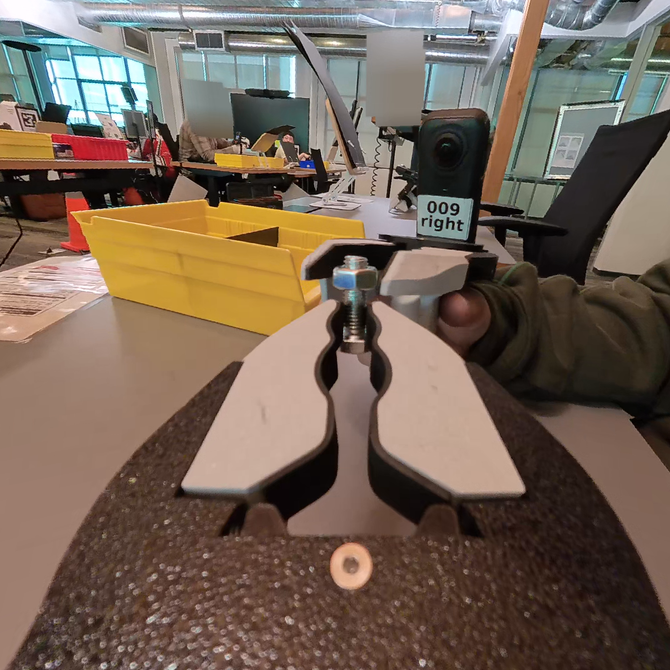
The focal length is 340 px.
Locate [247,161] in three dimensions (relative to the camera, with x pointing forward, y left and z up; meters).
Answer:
(3.199, 0.796, 1.619)

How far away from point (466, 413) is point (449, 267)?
0.294ft

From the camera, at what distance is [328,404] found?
0.267 ft

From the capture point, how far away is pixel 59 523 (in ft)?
0.611

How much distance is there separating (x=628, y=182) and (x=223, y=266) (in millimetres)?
1113

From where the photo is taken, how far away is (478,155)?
0.702 feet

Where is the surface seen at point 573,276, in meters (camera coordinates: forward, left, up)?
(0.992, -0.733, 0.181)

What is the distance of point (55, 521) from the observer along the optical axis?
0.613 feet

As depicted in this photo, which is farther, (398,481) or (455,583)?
(398,481)

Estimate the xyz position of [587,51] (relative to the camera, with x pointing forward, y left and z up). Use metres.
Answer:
(4.546, -3.575, 4.004)

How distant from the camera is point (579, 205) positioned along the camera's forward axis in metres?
1.076

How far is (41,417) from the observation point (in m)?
0.256

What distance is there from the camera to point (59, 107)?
3848mm

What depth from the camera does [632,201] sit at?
3.132 meters

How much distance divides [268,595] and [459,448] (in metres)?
0.043

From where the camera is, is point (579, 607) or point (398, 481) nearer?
point (579, 607)

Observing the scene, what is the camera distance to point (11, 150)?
1.488m

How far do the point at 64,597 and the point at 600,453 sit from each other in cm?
30.9

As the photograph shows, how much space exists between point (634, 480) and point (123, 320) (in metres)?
0.487

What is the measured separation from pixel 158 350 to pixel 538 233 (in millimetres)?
990
